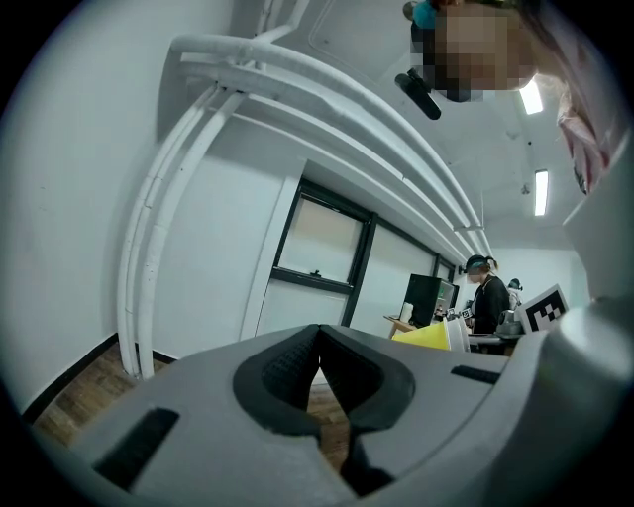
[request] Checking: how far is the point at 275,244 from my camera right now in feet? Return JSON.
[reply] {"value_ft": 3.2}
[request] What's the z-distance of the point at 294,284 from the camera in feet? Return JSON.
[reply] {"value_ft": 4.4}
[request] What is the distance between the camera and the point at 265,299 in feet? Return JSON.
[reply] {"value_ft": 4.1}
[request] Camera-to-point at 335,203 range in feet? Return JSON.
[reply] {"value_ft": 4.7}
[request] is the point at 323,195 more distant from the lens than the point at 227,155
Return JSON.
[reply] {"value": true}
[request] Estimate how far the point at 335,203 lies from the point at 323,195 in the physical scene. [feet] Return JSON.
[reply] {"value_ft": 0.5}
